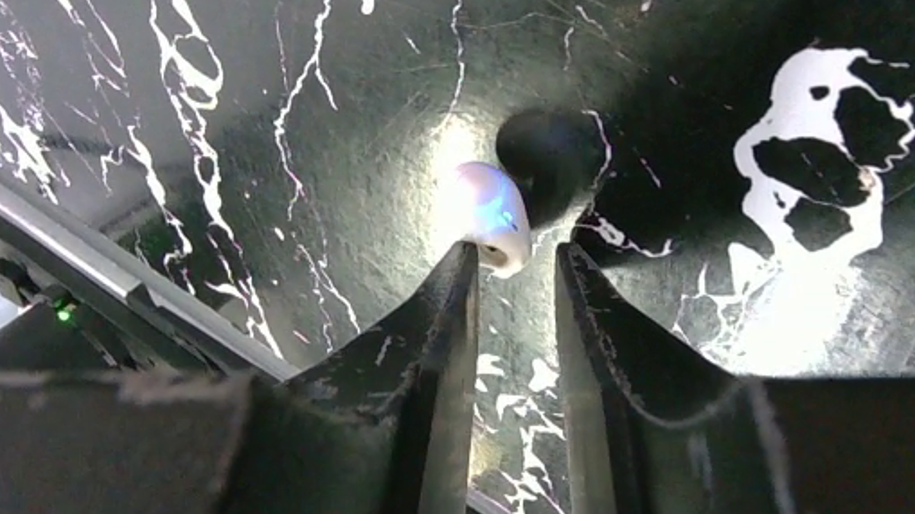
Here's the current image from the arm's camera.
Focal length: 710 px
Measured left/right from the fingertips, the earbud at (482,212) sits 0.6 centimeters to the left.
